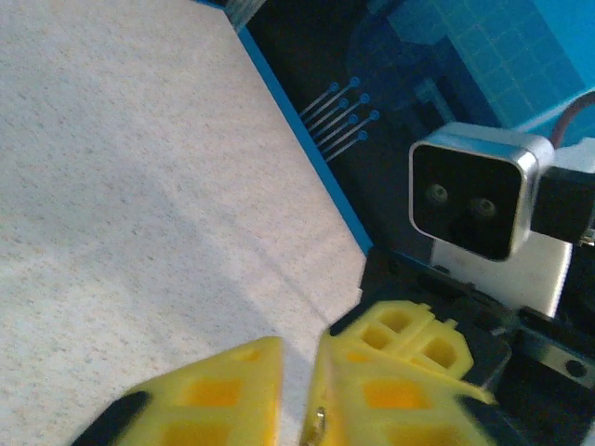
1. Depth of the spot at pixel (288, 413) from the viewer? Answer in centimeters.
40.6 centimetres
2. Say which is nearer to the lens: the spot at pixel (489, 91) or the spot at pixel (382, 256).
the spot at pixel (382, 256)
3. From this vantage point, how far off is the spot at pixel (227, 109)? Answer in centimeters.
57.7 centimetres
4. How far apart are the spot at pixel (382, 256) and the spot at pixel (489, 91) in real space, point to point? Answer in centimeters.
52.9 centimetres
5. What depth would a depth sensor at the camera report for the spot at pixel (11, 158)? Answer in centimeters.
31.7 centimetres
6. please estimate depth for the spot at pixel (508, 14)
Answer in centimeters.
53.3 centimetres
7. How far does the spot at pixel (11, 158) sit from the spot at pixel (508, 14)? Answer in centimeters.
65.7 centimetres
